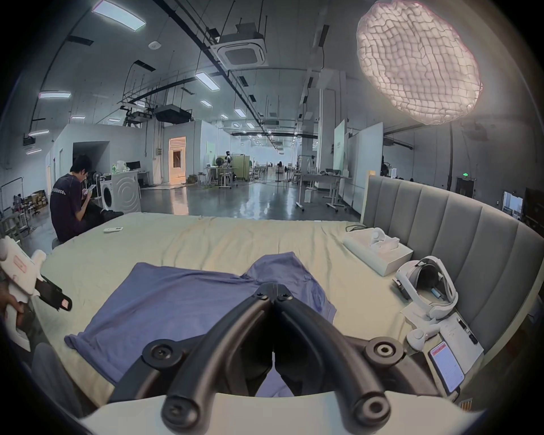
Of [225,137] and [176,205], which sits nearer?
[176,205]

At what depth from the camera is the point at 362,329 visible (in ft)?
0.98

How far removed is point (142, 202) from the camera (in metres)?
3.65

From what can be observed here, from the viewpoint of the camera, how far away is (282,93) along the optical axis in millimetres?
5914

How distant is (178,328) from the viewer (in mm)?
282

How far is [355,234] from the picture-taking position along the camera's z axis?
713mm

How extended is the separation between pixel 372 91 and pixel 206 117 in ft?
25.47

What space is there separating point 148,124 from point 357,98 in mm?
9355

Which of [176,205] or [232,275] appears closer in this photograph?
[232,275]

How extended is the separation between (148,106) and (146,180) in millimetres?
3537

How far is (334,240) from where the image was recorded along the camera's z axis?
2.598ft

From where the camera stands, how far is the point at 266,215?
2.91 metres

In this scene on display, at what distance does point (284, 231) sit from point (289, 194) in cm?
410.2

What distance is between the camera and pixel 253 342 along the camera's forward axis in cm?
6.6

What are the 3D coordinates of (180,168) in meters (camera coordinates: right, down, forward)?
(-4.451, -2.377, 6.814)

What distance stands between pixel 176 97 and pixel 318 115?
21.264ft

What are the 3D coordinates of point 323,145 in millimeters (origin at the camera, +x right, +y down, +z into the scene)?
(1929, -2707, 5457)

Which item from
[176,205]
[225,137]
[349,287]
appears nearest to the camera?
[349,287]

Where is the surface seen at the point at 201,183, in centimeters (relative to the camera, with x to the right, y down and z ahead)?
(-294.6, -143.2, 631.9)

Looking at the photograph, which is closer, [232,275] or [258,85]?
[232,275]

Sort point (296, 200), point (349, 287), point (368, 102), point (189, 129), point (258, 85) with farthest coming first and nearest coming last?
1. point (189, 129)
2. point (258, 85)
3. point (368, 102)
4. point (296, 200)
5. point (349, 287)

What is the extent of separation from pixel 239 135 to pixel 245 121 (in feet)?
2.84

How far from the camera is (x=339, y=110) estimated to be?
501.7 centimetres
